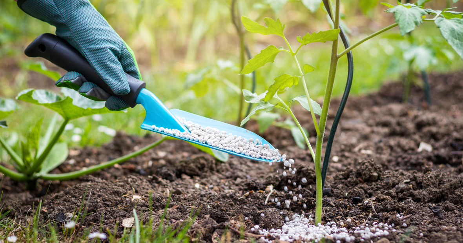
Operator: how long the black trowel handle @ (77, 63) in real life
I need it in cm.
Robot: 13.6
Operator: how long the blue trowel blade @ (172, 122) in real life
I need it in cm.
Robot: 17.3
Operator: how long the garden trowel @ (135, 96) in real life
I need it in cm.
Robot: 31.3
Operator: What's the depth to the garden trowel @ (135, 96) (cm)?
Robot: 55.4
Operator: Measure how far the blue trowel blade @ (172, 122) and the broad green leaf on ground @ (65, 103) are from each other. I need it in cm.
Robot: 14.2
